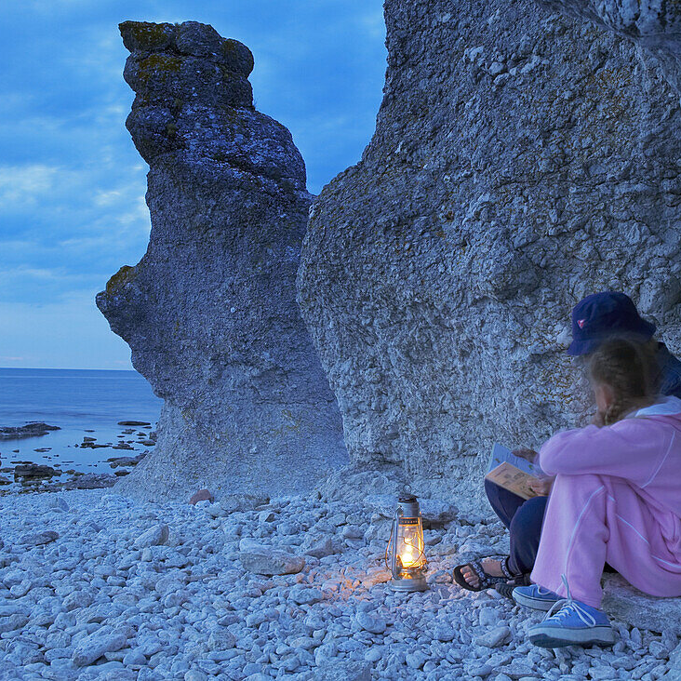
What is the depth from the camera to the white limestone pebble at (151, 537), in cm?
473.8
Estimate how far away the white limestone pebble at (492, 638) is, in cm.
298.8
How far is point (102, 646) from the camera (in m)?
3.04
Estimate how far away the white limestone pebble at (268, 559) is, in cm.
401.6
